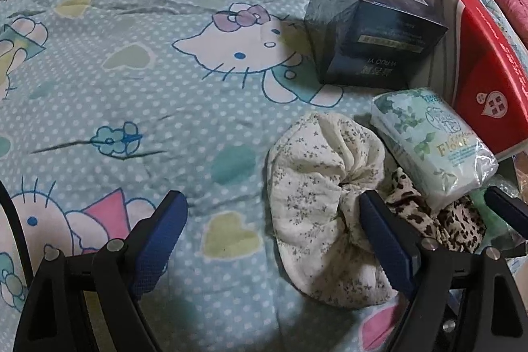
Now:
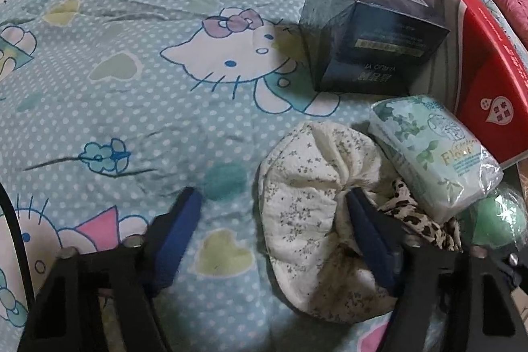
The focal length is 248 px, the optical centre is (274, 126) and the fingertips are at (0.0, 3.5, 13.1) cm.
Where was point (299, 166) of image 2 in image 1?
[305, 152]
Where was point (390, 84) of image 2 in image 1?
[391, 78]
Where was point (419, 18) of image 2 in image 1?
[419, 16]
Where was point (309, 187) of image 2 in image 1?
[315, 172]
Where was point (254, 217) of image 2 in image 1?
[263, 200]
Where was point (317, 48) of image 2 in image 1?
[322, 44]
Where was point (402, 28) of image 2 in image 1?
[403, 25]
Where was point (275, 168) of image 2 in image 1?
[282, 154]
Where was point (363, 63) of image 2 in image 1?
[366, 57]
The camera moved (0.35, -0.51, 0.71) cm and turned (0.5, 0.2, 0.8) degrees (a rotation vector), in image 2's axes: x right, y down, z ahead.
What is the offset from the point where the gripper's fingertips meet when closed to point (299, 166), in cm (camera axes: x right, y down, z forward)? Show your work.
Match in image 1: (305, 152)
Lens distortion: small
Without the rotation = (305, 152) rotated by (-0.5, -0.2, -0.8) degrees = (305, 154)
Shift in y = 154 - 166 = -12 px
Pixels from centre = 154 - 126 = 28 px
Depth = (focal length * move down - pixels from centre * move ahead) / shift = (248 * (-0.51) - 28 * 0.71) / (-12) = (-126.48 - 19.88) / (-12) = -146.36 / (-12) = 12.2 cm
Right of the camera = (x - centre x) * depth / focal length = (299 - 274) * 12.2 / 248 = 1.2 cm
Down from the camera = (y - centre y) * depth / focal length = (166 - 126) * 12.2 / 248 = 2.0 cm
From the fingertips = (right, down, depth) - fingertips = (1.2, 2.0, 12.2) - (0.0, 3.5, 13.1) = (1.2, -1.5, -0.9) cm
If I closed now, would that point be between the fingertips? maybe
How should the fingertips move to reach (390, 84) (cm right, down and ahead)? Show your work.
Match in image 1: (391, 78)
Lens distortion: too large to triangulate
Depth: about 16.6 cm
Right of the camera: about 8.5 cm
Down from the camera: about -3.1 cm
From the fingertips = (right, down, depth) - fingertips = (8.5, -3.1, 16.6) - (0.0, 3.5, 13.1) = (8.5, -6.6, 3.5) cm
If I closed now, would that point be between the fingertips? no
